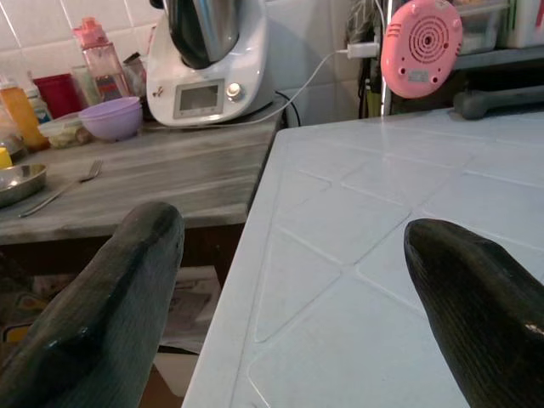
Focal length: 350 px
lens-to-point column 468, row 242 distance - 79 mm
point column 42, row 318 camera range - 59 mm
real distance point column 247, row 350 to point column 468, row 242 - 166 mm
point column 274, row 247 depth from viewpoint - 309 mm
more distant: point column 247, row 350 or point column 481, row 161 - point column 481, row 161
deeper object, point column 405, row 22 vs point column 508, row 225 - point column 405, row 22
